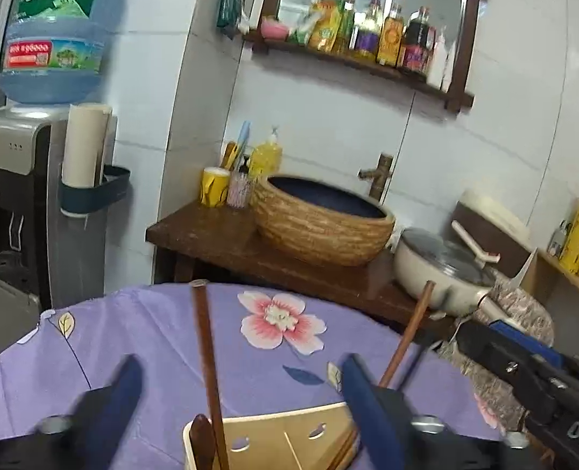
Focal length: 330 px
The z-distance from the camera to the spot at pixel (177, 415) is 31 cm.
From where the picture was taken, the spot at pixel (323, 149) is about 109 cm away.
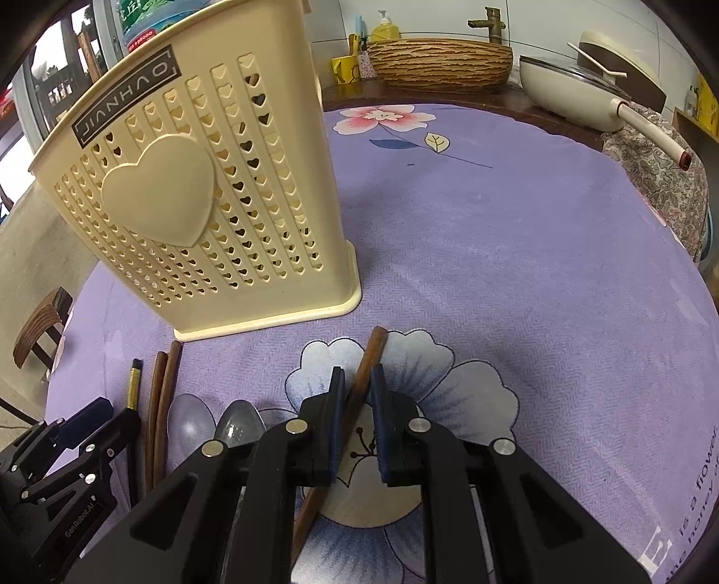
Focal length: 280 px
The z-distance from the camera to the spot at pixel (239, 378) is 14 cm.
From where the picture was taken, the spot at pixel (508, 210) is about 19 cm away.
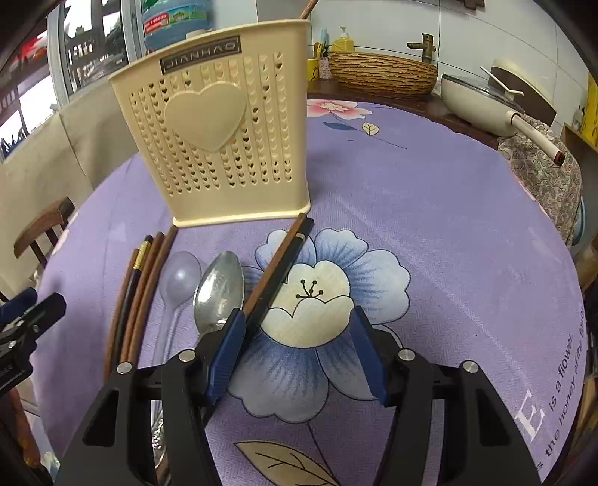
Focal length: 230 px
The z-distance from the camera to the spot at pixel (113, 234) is 20 cm.
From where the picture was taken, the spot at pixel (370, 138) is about 30 cm away.
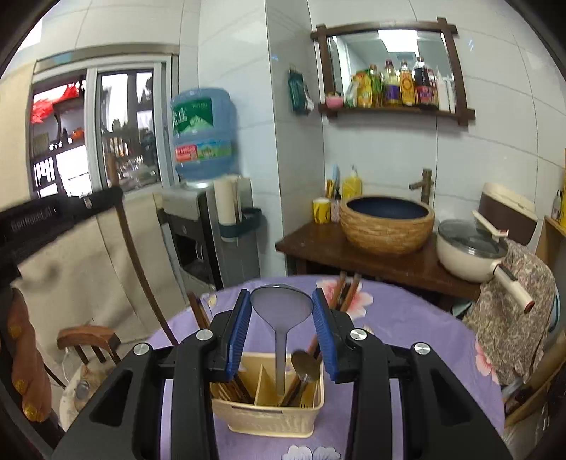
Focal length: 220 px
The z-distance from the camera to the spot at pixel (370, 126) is 89 cm.
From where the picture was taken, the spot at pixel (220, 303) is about 54 cm away.
